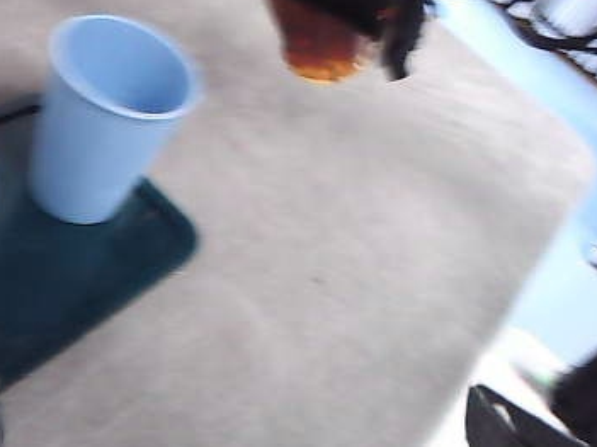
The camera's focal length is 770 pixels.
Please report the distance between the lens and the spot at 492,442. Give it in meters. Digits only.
0.111

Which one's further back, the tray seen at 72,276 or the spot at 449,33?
spot at 449,33

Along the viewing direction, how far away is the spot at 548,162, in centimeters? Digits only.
87.3

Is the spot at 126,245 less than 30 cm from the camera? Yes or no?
No

